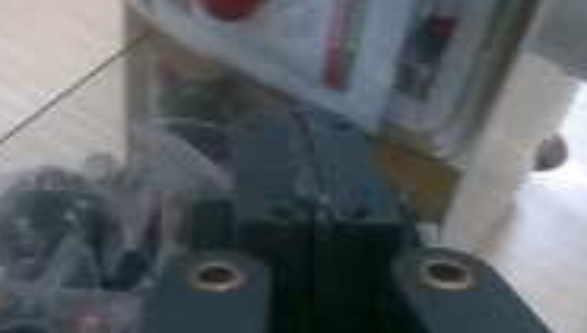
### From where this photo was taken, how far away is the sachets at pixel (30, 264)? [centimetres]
19.9

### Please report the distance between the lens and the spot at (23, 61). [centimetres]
35.8

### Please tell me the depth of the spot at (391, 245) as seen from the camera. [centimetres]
8.4

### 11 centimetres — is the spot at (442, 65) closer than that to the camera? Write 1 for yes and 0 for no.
0

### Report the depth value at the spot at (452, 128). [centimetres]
18.1

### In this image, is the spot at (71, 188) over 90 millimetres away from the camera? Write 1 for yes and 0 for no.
1

